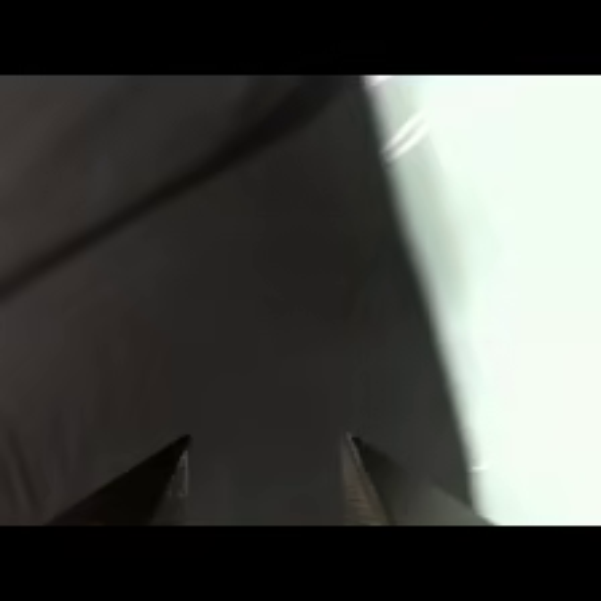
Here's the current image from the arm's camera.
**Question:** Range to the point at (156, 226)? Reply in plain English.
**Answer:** About 276 mm from the camera.

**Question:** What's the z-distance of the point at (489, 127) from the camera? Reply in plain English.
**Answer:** The camera is 194 mm from the point at (489, 127).

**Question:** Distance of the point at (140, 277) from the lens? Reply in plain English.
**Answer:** The camera is 280 mm from the point at (140, 277).

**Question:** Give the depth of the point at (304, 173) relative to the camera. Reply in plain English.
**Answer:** The camera is 239 mm from the point at (304, 173).

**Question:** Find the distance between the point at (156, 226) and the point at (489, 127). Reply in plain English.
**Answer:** My estimate is 145 mm.

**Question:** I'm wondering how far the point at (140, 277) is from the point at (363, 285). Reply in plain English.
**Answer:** About 104 mm.

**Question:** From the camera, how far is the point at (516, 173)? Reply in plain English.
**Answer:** Roughly 193 mm.

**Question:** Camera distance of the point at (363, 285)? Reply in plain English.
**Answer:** Somewhere near 238 mm.

